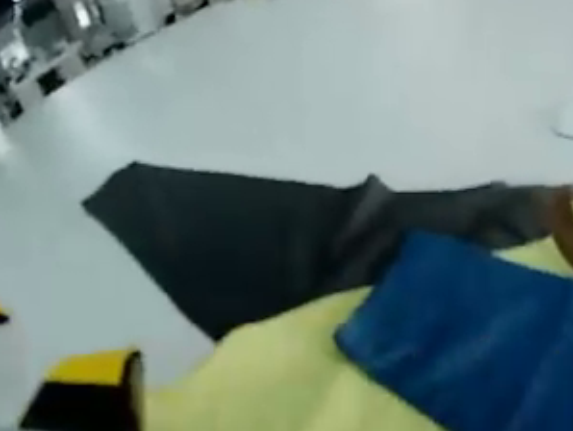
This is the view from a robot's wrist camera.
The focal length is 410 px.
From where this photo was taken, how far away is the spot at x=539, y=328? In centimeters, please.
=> 15.7 centimeters.
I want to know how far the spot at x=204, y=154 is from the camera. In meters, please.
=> 0.420 meters.
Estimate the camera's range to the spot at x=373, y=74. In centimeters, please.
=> 44.7 centimeters.
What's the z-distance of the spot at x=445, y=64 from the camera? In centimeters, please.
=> 41.1 centimeters.
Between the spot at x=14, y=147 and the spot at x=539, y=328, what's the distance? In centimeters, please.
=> 109.8 centimeters.
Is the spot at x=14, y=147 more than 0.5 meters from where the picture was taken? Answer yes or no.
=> Yes.
